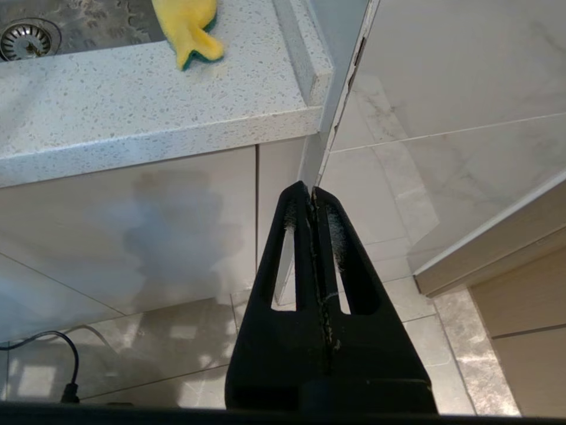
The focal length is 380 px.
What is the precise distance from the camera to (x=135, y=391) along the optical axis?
94.5 centimetres

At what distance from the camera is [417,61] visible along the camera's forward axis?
283mm

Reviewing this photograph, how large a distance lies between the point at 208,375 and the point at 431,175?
0.774 m

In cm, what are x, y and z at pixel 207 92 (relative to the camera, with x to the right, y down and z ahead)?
(-6.4, -10.1, 31.8)

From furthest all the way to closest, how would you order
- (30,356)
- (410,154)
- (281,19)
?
(30,356), (410,154), (281,19)

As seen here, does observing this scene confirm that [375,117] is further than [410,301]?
No

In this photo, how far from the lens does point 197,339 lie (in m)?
0.998

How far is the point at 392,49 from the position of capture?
0.265 metres

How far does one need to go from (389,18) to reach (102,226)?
1.340 ft

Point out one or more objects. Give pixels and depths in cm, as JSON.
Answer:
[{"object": "sponge", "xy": [188, 26], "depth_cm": 33.1}]

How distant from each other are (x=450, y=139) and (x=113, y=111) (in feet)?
1.109

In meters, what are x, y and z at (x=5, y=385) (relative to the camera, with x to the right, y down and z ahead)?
(-0.697, 0.435, 0.921)

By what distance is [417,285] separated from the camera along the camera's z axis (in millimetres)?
1115

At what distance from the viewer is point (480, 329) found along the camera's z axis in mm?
1077

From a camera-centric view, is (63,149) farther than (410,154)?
No

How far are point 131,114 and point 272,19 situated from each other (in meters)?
0.162

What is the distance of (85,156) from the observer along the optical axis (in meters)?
0.304

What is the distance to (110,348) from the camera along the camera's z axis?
3.174 ft
